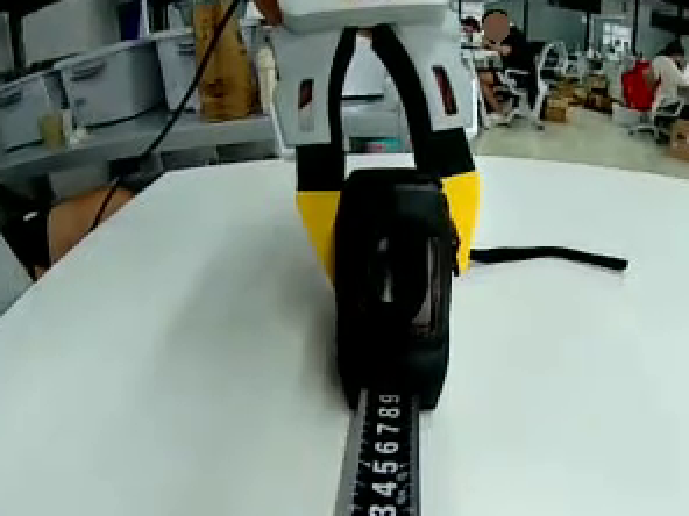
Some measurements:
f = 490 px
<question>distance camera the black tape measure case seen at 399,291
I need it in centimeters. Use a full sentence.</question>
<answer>From where the picture was taken, the black tape measure case seen at 399,291 is about 17.3 cm away.</answer>
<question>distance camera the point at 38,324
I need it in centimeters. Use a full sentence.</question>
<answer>From where the picture was taken, the point at 38,324 is about 27.8 cm away.</answer>
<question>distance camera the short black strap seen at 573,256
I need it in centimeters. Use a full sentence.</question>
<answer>From where the picture was taken, the short black strap seen at 573,256 is about 30.0 cm away.</answer>
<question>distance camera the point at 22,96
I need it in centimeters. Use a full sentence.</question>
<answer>From where the picture was taken, the point at 22,96 is about 125.2 cm away.</answer>
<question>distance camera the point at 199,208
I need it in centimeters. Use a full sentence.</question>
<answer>From where the picture was taken, the point at 199,208 is about 43.4 cm away.</answer>
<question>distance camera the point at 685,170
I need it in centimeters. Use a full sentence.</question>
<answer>From where the picture was taken, the point at 685,170 is about 330.8 cm away.</answer>
